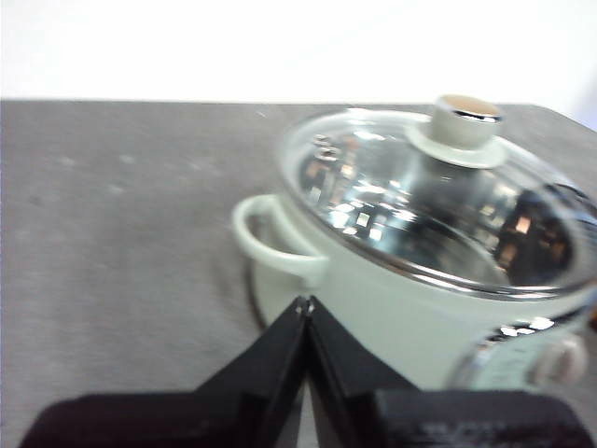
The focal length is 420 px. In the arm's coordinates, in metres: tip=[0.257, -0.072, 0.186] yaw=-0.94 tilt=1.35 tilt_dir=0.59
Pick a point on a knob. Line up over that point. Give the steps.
Knob: at (562, 361)
Going straight down, the gripper lands: below the picture
Offset right in the picture ≈ 0.165 m
Offset up in the picture ≈ 0.067 m
Picture right, in the arm's axes = (cos(yaw), sin(yaw)) = (cos(-0.94), sin(-0.94)) = (0.590, -0.808)
Picture up, in the arm's axes = (-sin(yaw), cos(yaw)) = (0.808, 0.590)
Move = offset right · picture right + offset up · picture up = 0.165 · (0.590, -0.808) + 0.067 · (0.808, 0.590) = (0.151, -0.094) m
Goal = tip + move = (0.257, -0.072) + (0.151, -0.094) = (0.408, -0.166) m
Distance to move = √(0.151² + (-0.094)²) = 0.178 m
Lined up to begin with (within 0.02 m)? 0.178 ≥ 0.02, so no
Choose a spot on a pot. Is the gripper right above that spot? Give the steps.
Pot: at (422, 273)
Going straight down, the gripper lands: below the picture
Offset right in the picture ≈ 0.068 m
Offset up in the picture ≈ 0.074 m
Picture right, in the arm's axes = (cos(yaw), sin(yaw)) = (cos(-0.94), sin(-0.94)) = (0.590, -0.808)
Picture up, in the arm's axes = (-sin(yaw), cos(yaw)) = (0.808, 0.590)
Move = offset right · picture right + offset up · picture up = 0.068 · (0.590, -0.808) + 0.074 · (0.808, 0.590) = (0.100, -0.011) m
Goal = tip + move = (0.257, -0.072) + (0.100, -0.011) = (0.357, -0.083) m
Distance to move = √(0.100² + (-0.011)²) = 0.101 m
Lined up (within 0.02 m)? 0.101 ≥ 0.02, so no
